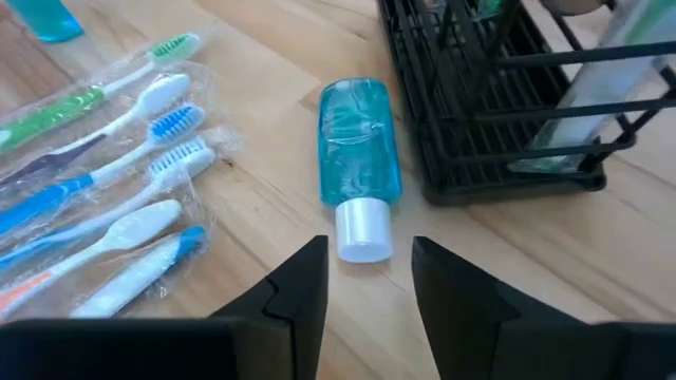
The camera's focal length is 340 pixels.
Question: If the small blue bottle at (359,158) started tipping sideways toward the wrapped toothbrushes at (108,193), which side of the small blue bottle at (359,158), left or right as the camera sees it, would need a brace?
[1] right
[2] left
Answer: [2]

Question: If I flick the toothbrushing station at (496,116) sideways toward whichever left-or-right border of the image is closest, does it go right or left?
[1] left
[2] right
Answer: [2]

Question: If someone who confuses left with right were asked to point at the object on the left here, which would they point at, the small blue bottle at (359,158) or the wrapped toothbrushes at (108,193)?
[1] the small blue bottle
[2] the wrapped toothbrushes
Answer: [1]

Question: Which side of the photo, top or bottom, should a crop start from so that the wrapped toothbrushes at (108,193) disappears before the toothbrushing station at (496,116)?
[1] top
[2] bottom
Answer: [2]

